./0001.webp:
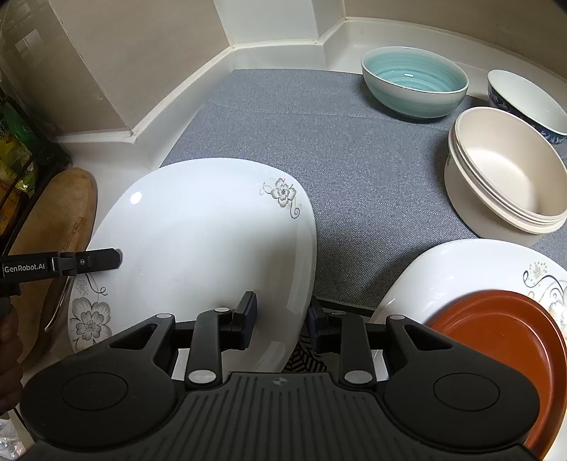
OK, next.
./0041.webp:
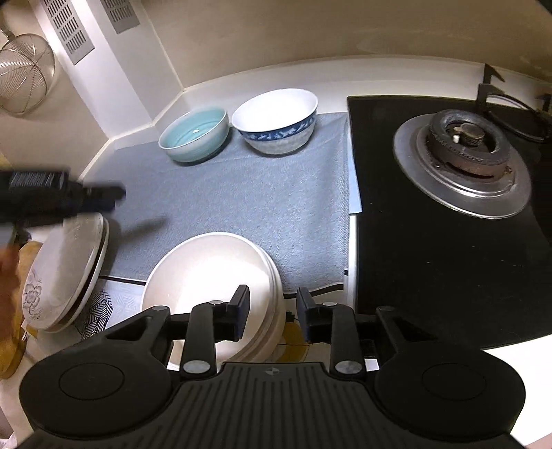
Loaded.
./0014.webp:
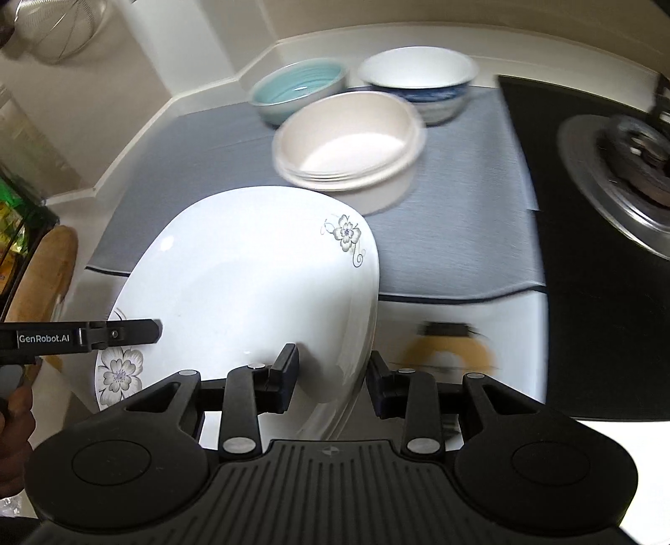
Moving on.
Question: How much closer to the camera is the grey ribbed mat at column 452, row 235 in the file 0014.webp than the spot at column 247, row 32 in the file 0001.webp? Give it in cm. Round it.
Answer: 9 centimetres.

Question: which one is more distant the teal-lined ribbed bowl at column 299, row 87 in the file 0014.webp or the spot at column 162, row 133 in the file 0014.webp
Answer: The spot at column 162, row 133 in the file 0014.webp.

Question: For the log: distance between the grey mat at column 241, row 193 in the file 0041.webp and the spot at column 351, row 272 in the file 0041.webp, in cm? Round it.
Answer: Approx. 17 centimetres.

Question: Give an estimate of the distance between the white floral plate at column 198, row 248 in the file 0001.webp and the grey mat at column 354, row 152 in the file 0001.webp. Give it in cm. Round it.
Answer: Approx. 16 centimetres.

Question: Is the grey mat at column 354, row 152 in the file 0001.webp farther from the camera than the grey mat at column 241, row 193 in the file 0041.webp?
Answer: No.

